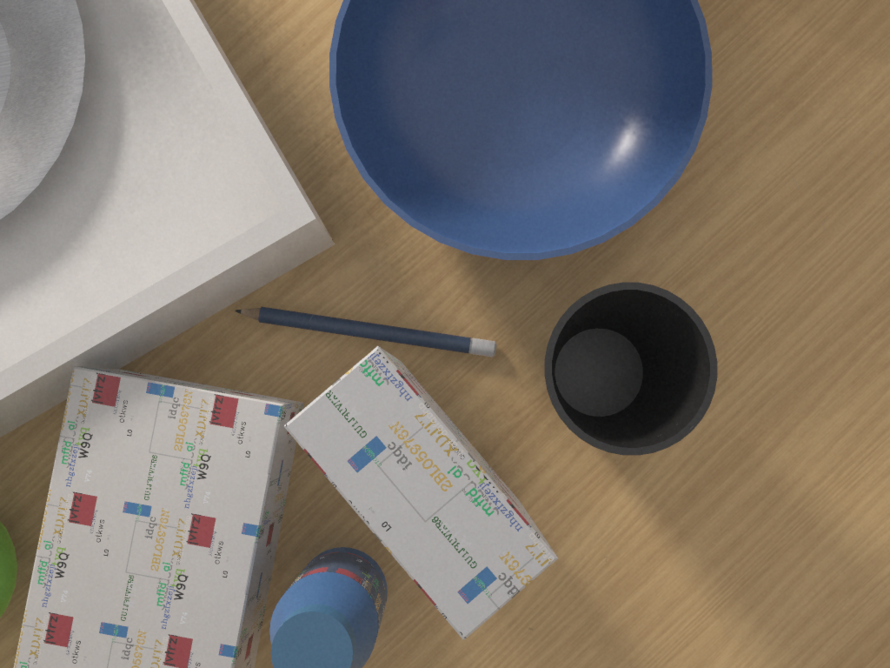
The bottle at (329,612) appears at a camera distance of 15 in.
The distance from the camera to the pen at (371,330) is 19 in.
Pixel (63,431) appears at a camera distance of 17 in.
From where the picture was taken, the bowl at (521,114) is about 20 in away.
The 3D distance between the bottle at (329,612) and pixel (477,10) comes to 12 in.
